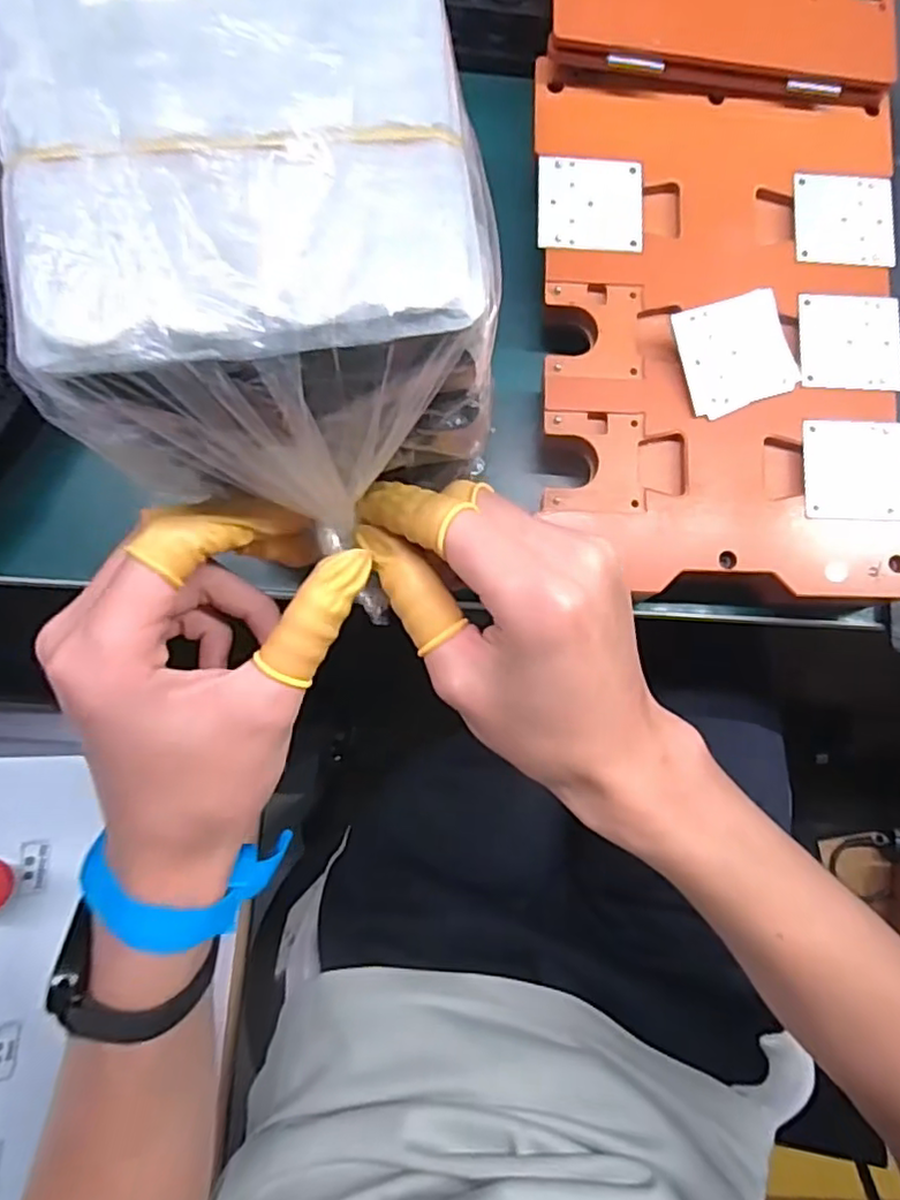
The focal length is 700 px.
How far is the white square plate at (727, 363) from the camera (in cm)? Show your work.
Opposite edges: (717, 301), (748, 406)
Real size: about 4.8 cm
Size in the image = sqrt((748 - 717)^2 + (406 - 301)^2) = 109 px
Distance = focal length * real size / size in the image = 700 * 4.8 / 109 = 30.8 cm
